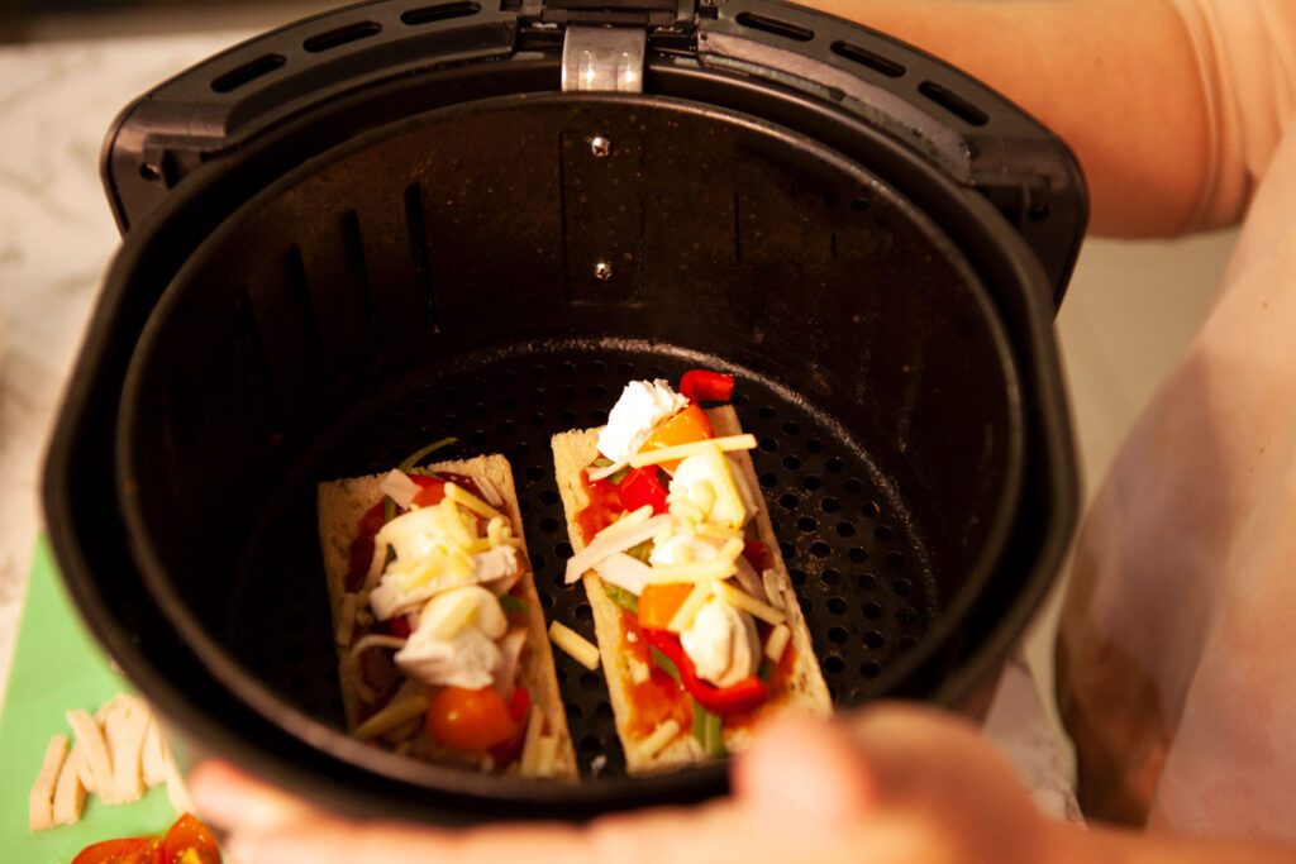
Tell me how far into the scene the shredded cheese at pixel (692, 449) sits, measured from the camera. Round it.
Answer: 44 cm.
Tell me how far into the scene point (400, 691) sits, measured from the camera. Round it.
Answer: 40 cm.
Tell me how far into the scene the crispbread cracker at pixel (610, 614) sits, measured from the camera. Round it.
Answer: 43 cm.
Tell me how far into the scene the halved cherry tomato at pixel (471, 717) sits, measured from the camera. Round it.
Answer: 39 cm.
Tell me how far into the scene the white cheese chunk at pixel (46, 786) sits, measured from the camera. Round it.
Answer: 47 cm.
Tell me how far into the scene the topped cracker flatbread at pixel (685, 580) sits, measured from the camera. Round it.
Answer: 41 cm.
